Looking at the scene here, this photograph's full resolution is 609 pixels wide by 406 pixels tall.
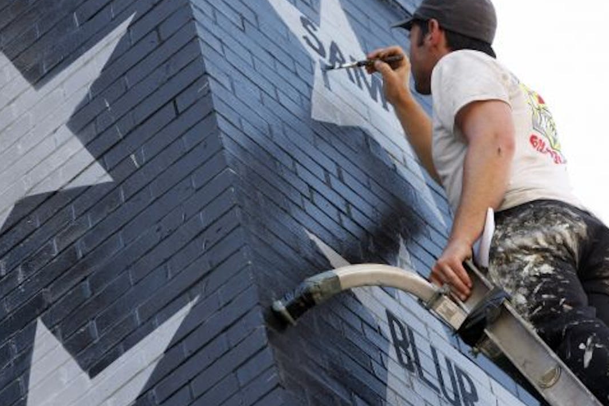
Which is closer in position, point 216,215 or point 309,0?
point 216,215

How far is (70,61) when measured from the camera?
51.1 ft

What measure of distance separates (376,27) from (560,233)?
478cm

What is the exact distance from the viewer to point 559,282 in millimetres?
12870

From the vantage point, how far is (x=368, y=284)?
13535mm

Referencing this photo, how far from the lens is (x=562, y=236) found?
1311cm

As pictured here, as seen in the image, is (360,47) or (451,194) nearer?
(451,194)

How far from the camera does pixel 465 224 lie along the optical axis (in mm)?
12939

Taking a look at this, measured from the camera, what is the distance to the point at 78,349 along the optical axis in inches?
552

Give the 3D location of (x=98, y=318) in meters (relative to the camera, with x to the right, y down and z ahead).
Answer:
(-0.87, 0.49, 14.08)

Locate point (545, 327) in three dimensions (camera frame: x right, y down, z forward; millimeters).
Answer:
(917, 474, 12642)

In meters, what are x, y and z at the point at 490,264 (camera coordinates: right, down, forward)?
(0.73, 0.24, 13.06)

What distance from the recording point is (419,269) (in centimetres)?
1575

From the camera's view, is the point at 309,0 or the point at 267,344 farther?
the point at 309,0

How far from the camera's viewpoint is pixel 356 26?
57.0ft

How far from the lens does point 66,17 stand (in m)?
15.9

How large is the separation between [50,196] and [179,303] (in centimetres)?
154

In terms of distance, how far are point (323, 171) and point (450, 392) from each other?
1.20 meters

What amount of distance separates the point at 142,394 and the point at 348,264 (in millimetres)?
1637

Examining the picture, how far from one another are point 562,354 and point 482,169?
1.05 metres

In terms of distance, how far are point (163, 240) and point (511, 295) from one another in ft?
5.98
